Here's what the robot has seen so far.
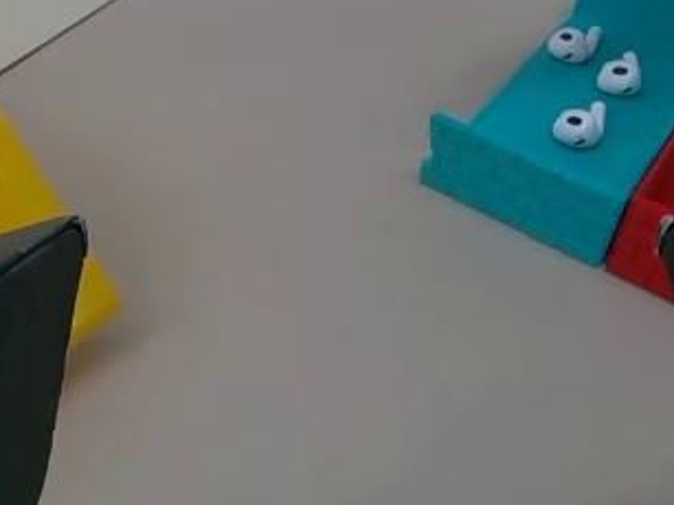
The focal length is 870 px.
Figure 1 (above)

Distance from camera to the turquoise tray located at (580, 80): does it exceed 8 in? Yes.
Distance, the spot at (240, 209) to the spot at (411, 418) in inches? 3.9 in.
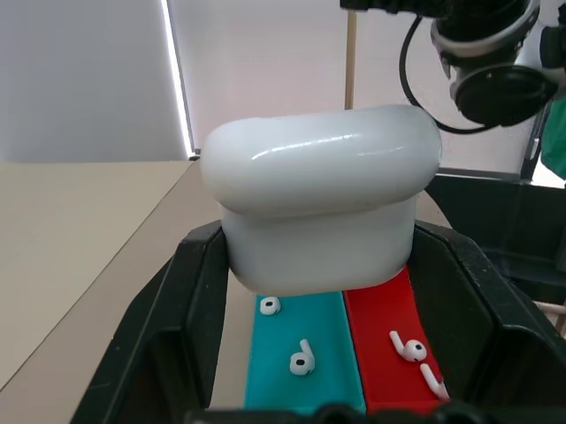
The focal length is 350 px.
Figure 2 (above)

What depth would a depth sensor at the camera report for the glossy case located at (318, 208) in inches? 3.0 in.
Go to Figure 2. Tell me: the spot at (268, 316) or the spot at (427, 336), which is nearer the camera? The spot at (427, 336).
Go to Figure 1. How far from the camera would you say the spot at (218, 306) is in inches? 10.9 in.
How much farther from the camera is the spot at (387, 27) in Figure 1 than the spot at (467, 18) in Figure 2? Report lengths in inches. 6.4 in.
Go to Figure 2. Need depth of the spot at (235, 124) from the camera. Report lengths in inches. 3.1 in.
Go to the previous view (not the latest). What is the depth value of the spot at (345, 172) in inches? 12.7 in.
